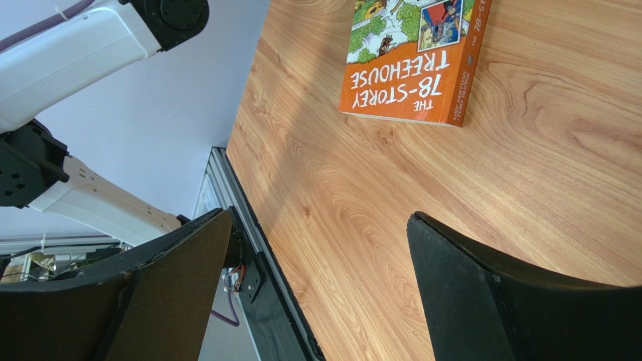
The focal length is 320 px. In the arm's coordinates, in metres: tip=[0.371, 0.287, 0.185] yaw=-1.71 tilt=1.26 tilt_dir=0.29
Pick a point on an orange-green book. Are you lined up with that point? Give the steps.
Orange-green book: at (415, 38)
Where the gripper would land, going straight down: (491, 222)
Offset right in the image ≈ -0.035 m
Offset up in the image ≈ 0.162 m
Image right, in the arm's axes = (cos(yaw), sin(yaw)) = (cos(-1.71), sin(-1.71)) = (-0.139, -0.990)
Image up, in the arm's axes = (-sin(yaw), cos(yaw)) = (0.990, -0.139)
Move = offset right × image right + offset up × image up = -0.035 × (-0.139, -0.990) + 0.162 × (0.990, -0.139) = (0.165, 0.012) m
Goal = tip + move = (0.371, 0.287) + (0.165, 0.012) = (0.536, 0.299) m
Distance to move = √(0.165² + 0.012²) = 0.165 m
Lined up (within 0.02 m)? 0.165 ≥ 0.02, so no
